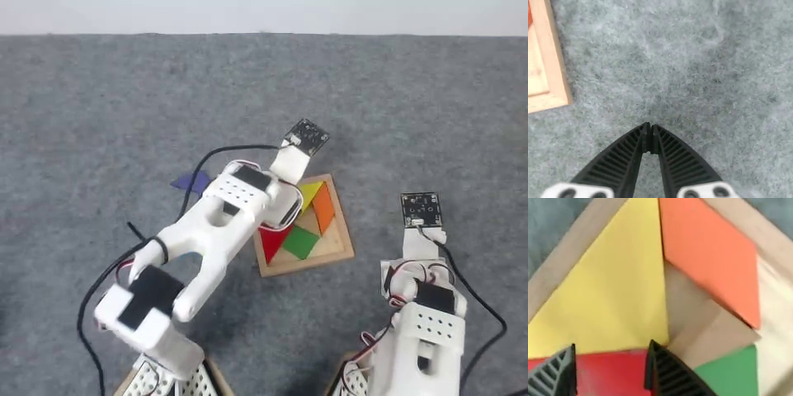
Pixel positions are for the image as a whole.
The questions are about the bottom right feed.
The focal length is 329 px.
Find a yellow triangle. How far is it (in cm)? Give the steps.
Position in the image: (607, 297)
Endpoints: (576, 264), (667, 336)
Size in pixels = sqrt((667 - 576)^2 + (336 - 264)^2) = 116 px
Real size: about 4.6 cm
Depth = focal length * real size / size in pixels = 329 * 4.6 / 116 = 13.0 cm
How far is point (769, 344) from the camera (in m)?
0.131
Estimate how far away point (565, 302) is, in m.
0.131
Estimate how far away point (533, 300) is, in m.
0.131
